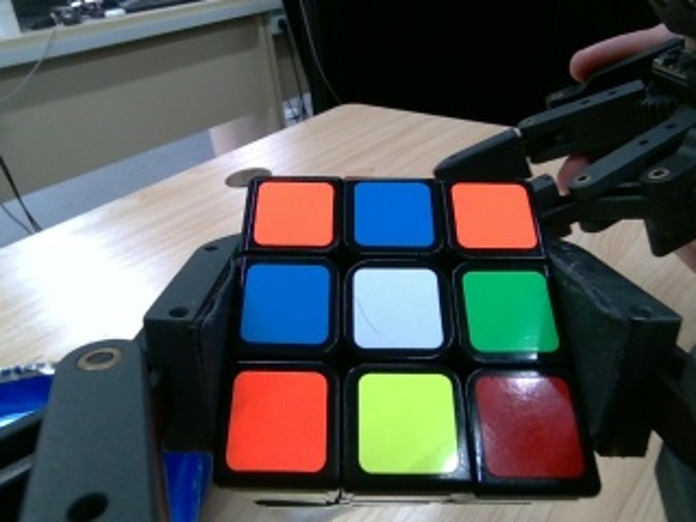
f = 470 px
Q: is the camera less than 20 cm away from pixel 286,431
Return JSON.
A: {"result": true}
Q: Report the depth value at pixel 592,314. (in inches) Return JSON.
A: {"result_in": 3.0}
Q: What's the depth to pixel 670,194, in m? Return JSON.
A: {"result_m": 0.143}
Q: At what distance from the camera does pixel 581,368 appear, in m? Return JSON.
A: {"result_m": 0.080}
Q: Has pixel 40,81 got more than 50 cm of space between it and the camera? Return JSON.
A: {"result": true}
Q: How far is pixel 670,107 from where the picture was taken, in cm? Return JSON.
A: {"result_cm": 18.1}
